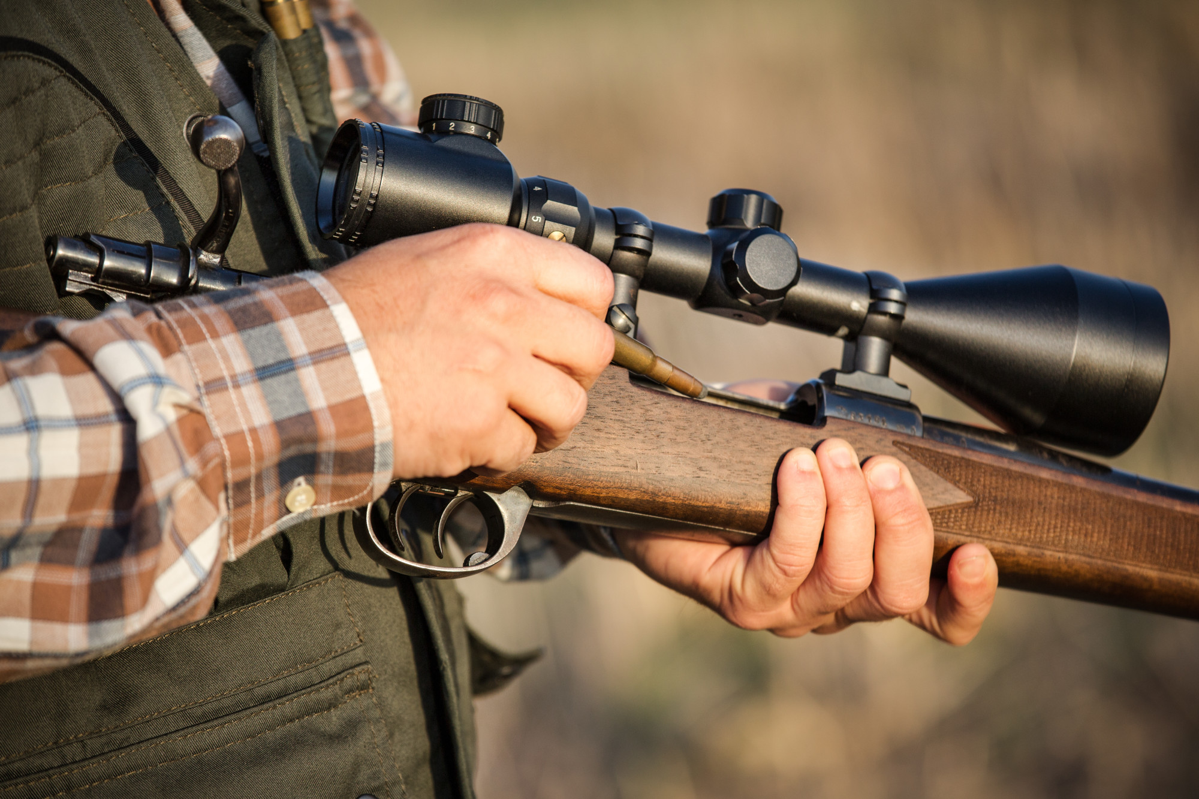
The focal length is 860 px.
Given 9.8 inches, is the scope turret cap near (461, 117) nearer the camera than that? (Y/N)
N.
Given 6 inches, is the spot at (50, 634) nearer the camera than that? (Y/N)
N.
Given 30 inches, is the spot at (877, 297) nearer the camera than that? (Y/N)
Y.
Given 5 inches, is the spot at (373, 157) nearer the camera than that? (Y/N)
N.
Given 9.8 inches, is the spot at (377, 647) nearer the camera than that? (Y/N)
N.
